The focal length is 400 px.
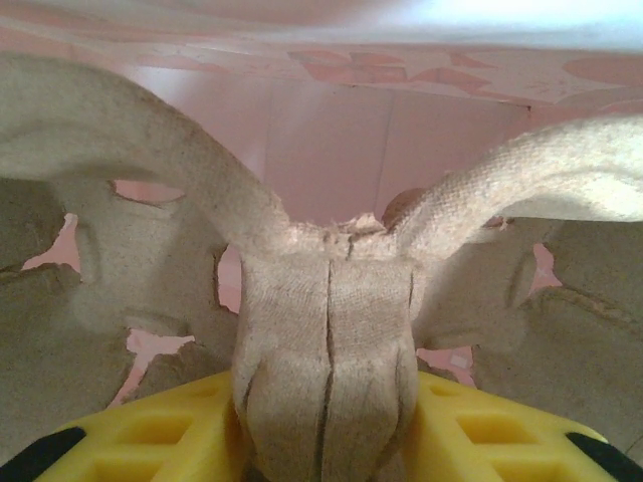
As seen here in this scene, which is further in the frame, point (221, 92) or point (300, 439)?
point (221, 92)

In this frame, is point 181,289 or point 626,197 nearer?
point 626,197

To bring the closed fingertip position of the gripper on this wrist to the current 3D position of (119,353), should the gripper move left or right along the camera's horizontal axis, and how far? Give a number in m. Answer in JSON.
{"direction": "left", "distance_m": 0.061}

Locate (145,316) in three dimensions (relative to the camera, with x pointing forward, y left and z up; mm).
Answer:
(110, 48, -21)

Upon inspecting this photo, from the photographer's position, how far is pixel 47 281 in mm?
106

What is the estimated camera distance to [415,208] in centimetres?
6.4

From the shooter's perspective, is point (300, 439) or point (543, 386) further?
point (543, 386)

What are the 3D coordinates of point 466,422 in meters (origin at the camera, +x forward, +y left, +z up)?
(0.069, -0.026, -0.032)

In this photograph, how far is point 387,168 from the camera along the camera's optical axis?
0.233 m

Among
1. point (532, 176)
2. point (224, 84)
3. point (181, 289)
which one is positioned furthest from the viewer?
point (224, 84)

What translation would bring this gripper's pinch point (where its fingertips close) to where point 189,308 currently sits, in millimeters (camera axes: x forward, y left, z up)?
(14, 36, 16)

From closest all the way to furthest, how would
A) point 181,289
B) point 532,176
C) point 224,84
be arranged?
point 532,176
point 181,289
point 224,84

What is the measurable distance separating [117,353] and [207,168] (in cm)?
8.7

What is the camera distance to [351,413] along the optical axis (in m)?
0.063

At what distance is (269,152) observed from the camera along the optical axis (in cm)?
23.4

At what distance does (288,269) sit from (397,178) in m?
0.181

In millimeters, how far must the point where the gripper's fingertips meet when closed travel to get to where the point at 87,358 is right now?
70

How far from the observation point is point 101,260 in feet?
0.336

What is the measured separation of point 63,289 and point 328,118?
16.7 centimetres

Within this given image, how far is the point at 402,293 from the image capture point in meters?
0.066

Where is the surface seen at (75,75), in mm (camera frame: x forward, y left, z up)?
(54, 33, 23)

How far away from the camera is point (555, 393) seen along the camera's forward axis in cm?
11.1

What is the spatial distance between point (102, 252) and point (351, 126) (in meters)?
0.165

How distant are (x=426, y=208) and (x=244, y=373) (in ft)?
0.131

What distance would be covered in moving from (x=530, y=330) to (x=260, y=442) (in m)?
0.086

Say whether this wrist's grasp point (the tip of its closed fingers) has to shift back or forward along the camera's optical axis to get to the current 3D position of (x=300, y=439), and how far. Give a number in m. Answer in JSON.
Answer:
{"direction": "back", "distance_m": 0.030}

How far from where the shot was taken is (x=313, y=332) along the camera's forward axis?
6.3cm
